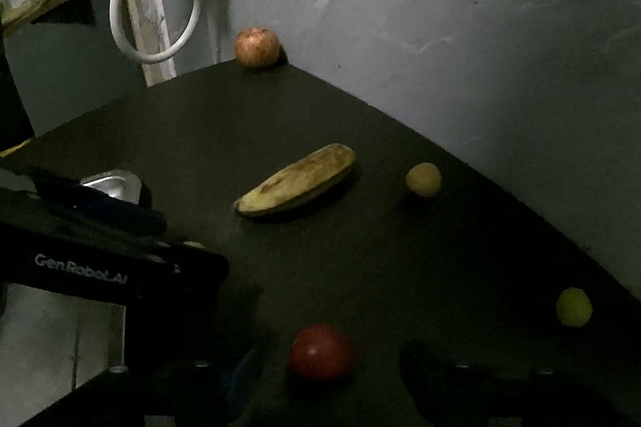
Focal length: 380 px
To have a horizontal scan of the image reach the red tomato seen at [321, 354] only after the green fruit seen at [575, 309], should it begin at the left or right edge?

right

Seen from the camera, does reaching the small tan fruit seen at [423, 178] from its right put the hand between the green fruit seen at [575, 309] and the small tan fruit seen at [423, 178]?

yes

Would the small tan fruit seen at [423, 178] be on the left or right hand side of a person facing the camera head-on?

left

